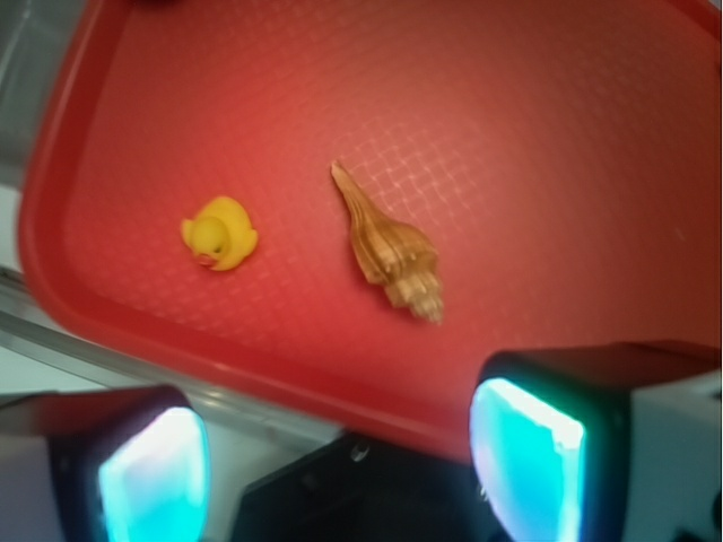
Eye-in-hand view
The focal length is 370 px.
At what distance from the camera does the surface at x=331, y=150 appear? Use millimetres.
Approx. 177 mm.
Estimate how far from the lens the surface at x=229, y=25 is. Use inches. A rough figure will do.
Approx. 7 in.
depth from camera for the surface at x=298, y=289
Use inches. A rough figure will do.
Approx. 7 in.
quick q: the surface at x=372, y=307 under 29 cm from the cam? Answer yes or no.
Yes.
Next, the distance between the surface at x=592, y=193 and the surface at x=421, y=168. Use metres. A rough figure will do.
Approx. 0.09 m.
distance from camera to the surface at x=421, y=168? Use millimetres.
Approx. 177 mm.
